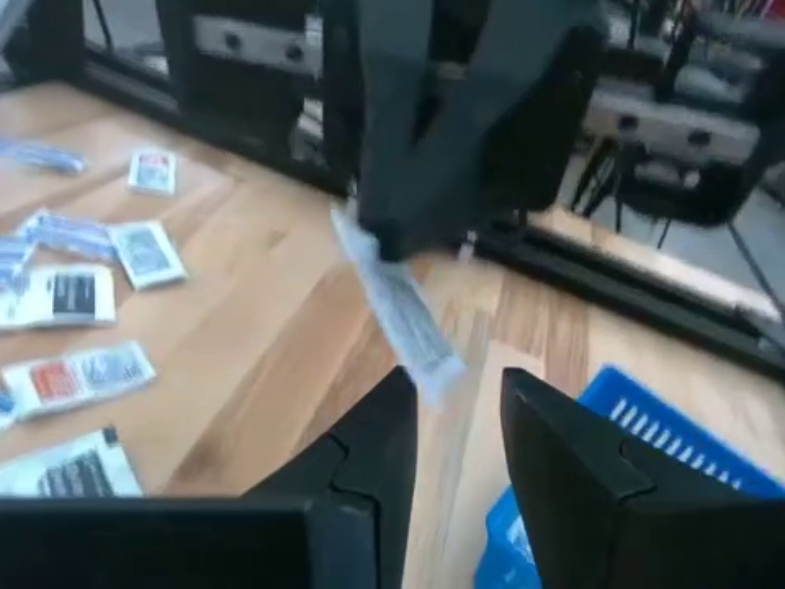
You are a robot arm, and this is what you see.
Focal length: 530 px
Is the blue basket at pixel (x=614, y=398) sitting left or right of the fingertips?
Right, I think.

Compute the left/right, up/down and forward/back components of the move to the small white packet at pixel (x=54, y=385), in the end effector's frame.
It's 18.6 cm left, 7.7 cm down and 13.1 cm forward in the gripper's frame.

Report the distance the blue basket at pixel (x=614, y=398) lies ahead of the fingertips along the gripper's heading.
18.9 cm ahead.

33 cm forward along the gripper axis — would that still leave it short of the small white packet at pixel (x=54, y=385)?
no

